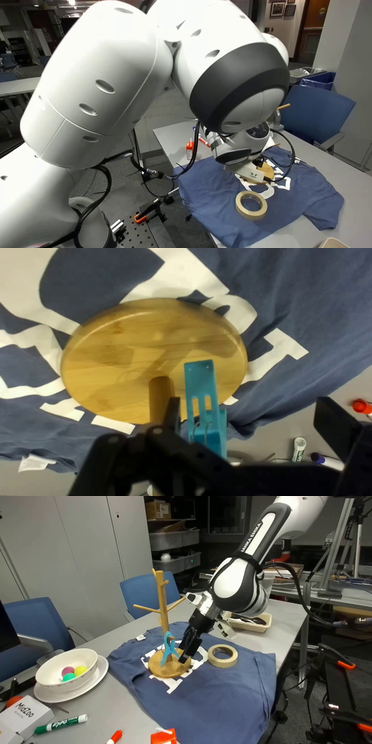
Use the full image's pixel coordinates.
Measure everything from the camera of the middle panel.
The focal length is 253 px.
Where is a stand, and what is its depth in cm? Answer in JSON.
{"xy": [145, 345], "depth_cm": 19.2}
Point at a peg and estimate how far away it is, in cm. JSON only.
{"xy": [161, 399], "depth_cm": 21.0}
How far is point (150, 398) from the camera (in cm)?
21.6
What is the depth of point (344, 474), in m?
0.080
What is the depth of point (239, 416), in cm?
32.3
